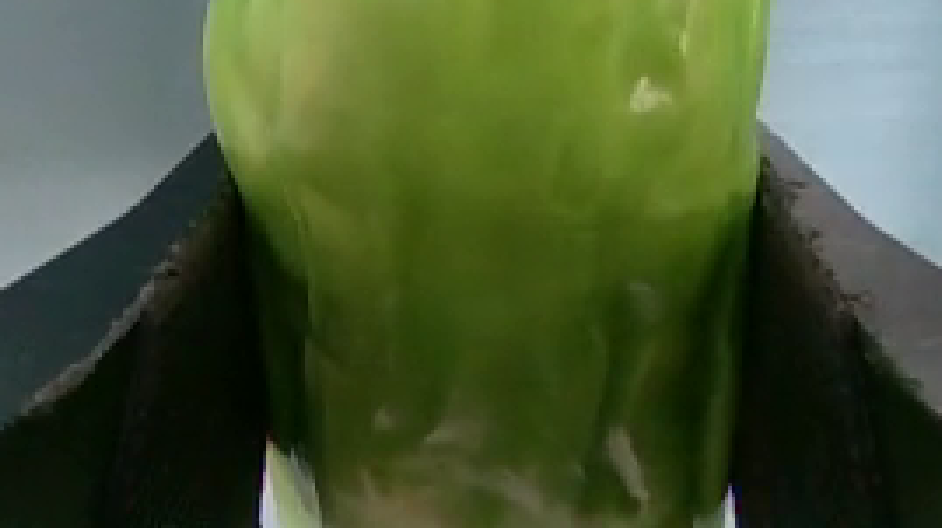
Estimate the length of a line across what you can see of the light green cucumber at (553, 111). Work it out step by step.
Actual span ≈ 4.6 cm
Edge pixels: (207, 86), (755, 126)
Apparent span = √((755 − 207)² + (126 − 86)²) = 549 px
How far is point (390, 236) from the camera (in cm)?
10.7
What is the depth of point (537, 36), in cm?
10.0
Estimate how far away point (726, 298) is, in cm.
11.6
